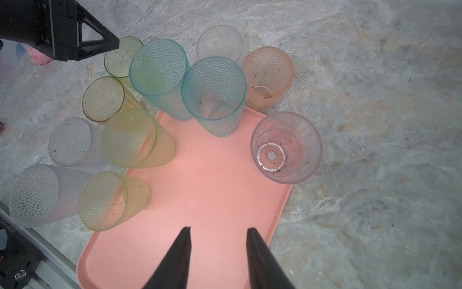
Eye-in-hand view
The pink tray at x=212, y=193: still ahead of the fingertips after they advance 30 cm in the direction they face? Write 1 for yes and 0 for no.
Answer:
0
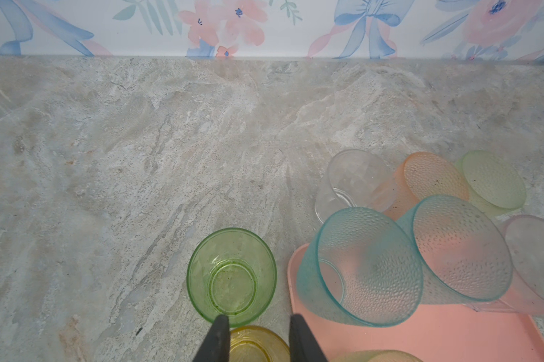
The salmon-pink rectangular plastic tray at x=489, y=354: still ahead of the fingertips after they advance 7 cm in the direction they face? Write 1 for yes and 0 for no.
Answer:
1
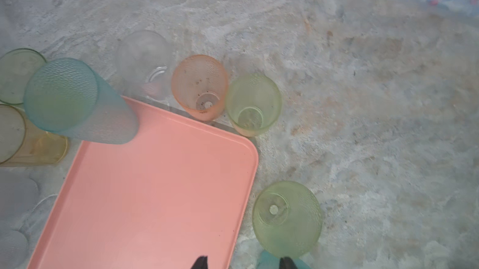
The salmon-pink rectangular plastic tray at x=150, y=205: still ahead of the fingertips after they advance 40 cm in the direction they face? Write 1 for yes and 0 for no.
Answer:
0
